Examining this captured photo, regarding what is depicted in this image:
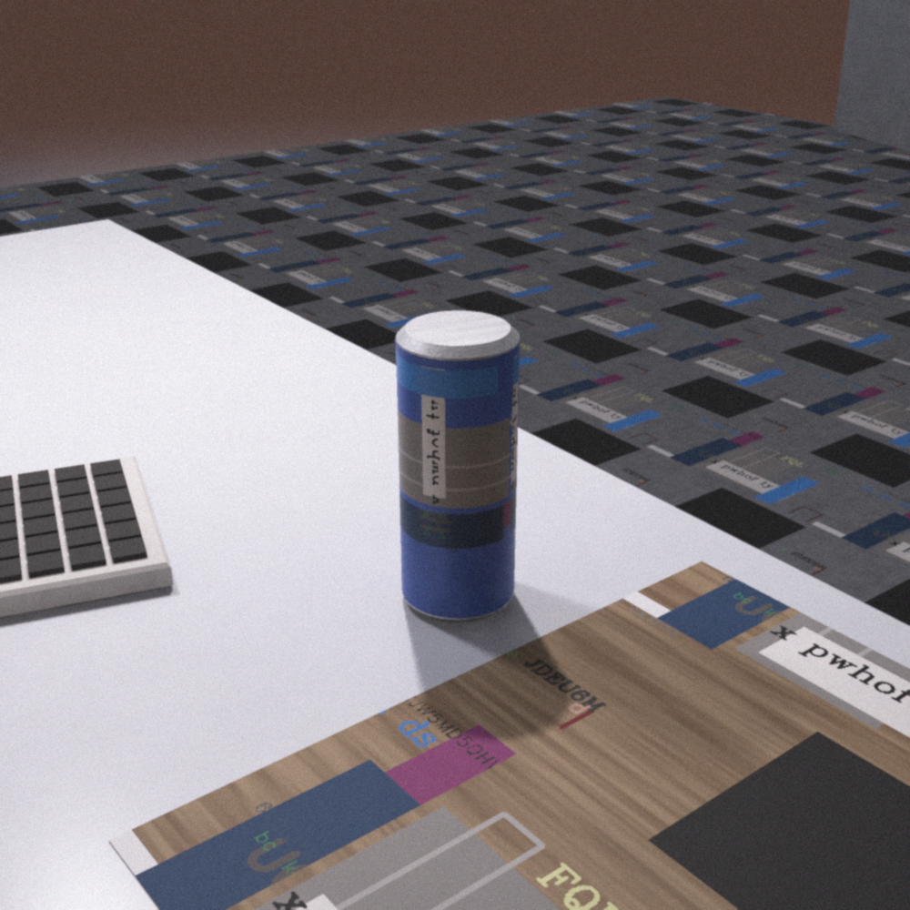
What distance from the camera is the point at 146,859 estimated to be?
416mm

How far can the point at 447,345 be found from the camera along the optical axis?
493 millimetres

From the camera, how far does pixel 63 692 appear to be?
503 mm

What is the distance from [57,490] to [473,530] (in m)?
0.247

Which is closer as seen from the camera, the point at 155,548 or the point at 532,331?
the point at 155,548

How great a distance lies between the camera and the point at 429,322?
1.703 feet

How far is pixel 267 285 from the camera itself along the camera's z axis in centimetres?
331.1

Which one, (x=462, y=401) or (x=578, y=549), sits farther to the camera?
(x=578, y=549)

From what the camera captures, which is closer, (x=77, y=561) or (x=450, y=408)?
(x=450, y=408)

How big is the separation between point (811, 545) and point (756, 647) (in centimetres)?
154.0

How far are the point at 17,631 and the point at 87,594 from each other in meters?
0.035

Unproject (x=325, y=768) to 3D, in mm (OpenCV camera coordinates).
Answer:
(-49, 119, 458)

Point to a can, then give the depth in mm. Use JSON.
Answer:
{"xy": [458, 462], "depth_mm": 511}

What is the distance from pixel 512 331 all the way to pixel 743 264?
122.88 inches

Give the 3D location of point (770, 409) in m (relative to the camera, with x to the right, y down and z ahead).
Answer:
(0.658, -0.094, 2.516)

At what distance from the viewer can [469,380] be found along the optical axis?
0.496 m

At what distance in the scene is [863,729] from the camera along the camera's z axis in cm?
47.9

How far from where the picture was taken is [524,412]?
250.6cm
